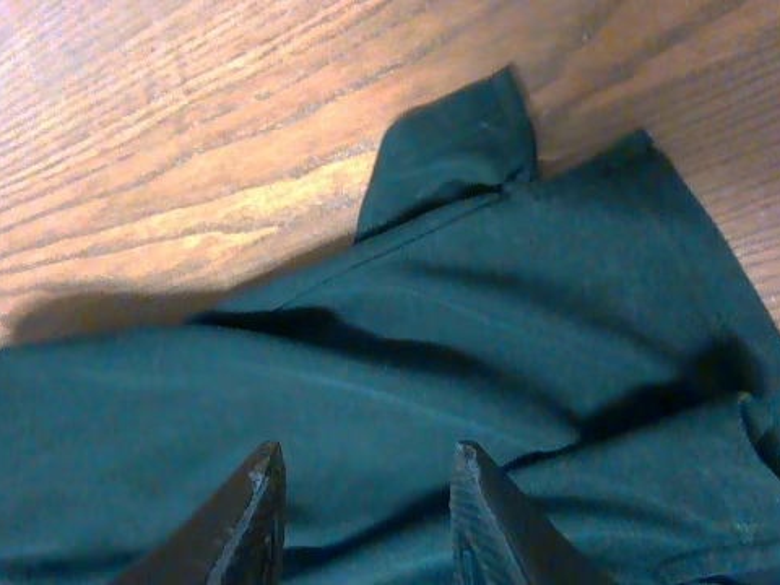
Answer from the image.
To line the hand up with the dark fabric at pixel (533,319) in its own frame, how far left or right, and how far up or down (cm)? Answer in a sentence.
The gripper should go 6.4 cm to the right and 2.5 cm down.
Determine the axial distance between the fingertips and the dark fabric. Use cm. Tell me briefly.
11.1 cm ahead.
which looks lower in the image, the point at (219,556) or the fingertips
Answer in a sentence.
In the image, the point at (219,556) appears lower than the fingertips.
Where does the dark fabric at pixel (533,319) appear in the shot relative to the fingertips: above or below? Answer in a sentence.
In the shot, the dark fabric at pixel (533,319) is above the fingertips.
